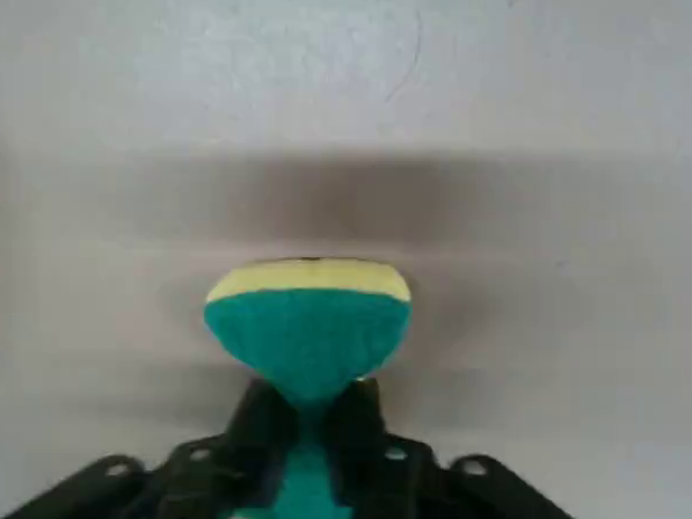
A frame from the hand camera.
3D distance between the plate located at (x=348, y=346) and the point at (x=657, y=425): Not in this picture.
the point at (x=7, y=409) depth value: 18.3 centimetres.
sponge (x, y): (x=305, y=327)
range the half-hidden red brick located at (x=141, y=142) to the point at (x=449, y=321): Half-hidden red brick not found.
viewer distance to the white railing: Not in this picture.
